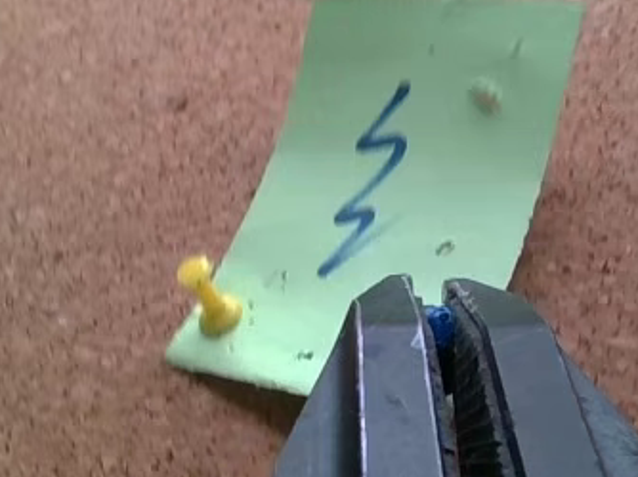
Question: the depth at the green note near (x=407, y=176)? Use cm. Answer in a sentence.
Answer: Its depth is about 13.1 cm.

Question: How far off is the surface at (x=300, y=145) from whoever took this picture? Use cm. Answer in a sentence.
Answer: Its depth is about 14.0 cm.

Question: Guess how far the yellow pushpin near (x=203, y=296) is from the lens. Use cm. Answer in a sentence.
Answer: The camera is 12.2 cm from the yellow pushpin near (x=203, y=296).

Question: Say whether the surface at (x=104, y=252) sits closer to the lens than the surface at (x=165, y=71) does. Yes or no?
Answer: yes

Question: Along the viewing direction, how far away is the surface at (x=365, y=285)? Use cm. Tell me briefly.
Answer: About 12.2 cm.

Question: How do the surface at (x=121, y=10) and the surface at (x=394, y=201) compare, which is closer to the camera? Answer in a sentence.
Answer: The surface at (x=394, y=201) is closer.

